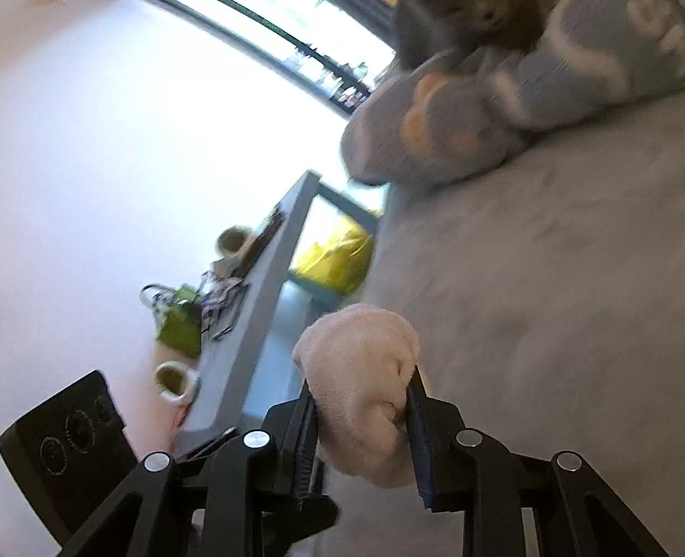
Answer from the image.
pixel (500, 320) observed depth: 0.179 m
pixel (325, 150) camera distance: 1.935 m
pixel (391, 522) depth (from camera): 0.156 m
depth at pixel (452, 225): 0.264 m
